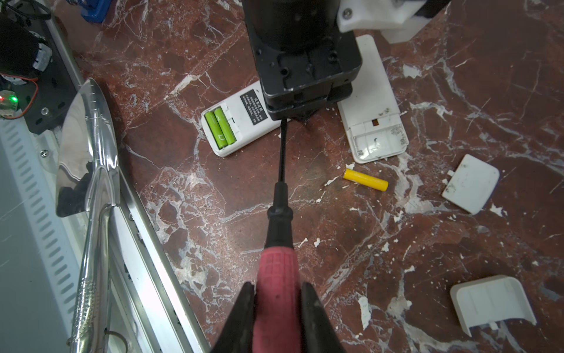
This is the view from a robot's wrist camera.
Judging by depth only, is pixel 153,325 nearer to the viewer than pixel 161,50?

yes

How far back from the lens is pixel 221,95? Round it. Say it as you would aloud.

twenty-five centimetres

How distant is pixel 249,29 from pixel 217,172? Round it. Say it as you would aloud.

fourteen centimetres

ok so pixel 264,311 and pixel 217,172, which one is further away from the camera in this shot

pixel 217,172

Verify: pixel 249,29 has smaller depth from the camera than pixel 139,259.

yes

